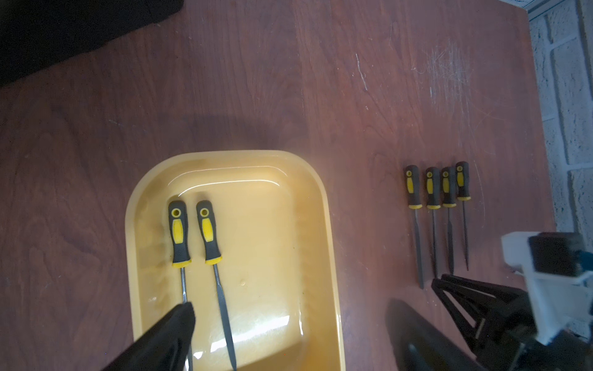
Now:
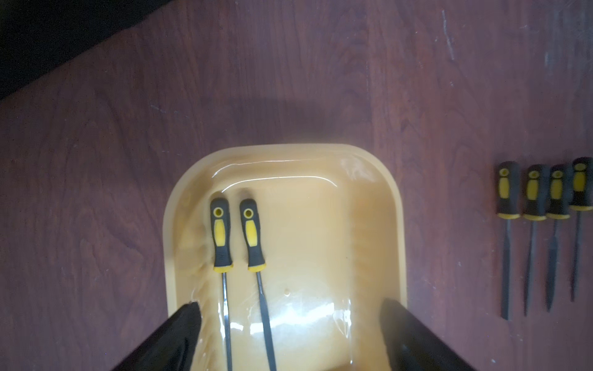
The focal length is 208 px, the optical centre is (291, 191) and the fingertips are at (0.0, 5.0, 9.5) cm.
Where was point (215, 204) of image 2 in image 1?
[173, 206]
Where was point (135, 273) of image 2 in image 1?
[91, 277]
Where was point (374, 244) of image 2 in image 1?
[313, 234]
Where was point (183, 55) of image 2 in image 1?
[141, 78]
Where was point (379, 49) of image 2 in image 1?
[310, 80]
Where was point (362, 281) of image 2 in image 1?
[307, 266]
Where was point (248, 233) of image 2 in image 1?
[205, 230]
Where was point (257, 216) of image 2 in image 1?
[212, 214]
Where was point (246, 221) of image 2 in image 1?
[202, 219]
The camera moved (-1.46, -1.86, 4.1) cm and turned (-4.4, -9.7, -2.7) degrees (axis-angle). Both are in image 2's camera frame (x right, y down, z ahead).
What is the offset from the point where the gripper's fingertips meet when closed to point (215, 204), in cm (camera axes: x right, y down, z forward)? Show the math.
Same point in image 1: (173, 206)
Lens distortion: small
Without the rotation = (173, 206) rotated by (4.4, 9.7, 2.7) degrees = (216, 185)
Shift in y = 185 − 204 = -19 px
Pixels from centre = 185 − 191 = -6 px
Depth = (focal length × move down − pixels from centre × move ahead) / shift = (208 × (-1.86) − (-6) × 4.1) / (-19) = (-386.88 − (-24.6)) / (-19) = -362.28 / (-19) = 19.1 cm
Right of the camera = (x − centre x) × depth / focal length = (215 − 291) × 19.1 / 208 = -7.0 cm
Down from the camera = (y − centre y) × depth / focal length = (204 − 191) × 19.1 / 208 = 1.2 cm
From the fingertips = (right, down, depth) − fingertips = (-7.0, 1.2, 19.1) − (0.0, 5.0, 9.5) = (-7.0, -3.8, 9.6) cm
Between the fingers? no
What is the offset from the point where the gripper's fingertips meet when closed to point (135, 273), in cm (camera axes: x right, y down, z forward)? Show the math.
Same point in image 1: (91, 277)
Lens distortion: small
Without the rotation = (91, 277) rotated by (4.4, 9.7, 2.7) degrees = (151, 242)
Shift in y = 242 − 273 = -31 px
Pixels from centre = 242 − 191 = 51 px
Depth = (focal length × move down − pixels from centre × move ahead) / shift = (208 × (-1.86) − 51 × 4.1) / (-31) = (-386.88 − 209.1) / (-31) = -595.98 / (-31) = 19.2 cm
Right of the camera ≈ -14.5 cm
Down from the camera ≈ 7.1 cm
From the fingertips = (right, down, depth) − fingertips = (-14.5, 7.1, 19.2) − (0.0, 5.0, 9.5) = (-14.5, 2.1, 9.7) cm
Between the fingers? no
